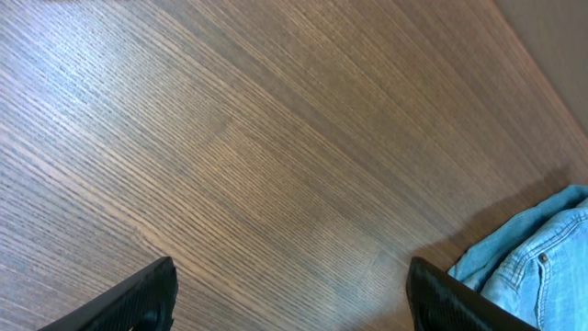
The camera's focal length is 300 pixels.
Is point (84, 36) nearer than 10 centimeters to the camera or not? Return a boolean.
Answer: false
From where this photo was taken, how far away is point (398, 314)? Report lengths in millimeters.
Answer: around 263 millimeters
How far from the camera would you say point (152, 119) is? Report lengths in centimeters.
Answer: around 19.4 centimeters
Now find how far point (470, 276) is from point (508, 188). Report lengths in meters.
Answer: around 0.106 meters
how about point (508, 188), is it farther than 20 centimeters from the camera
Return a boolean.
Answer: true
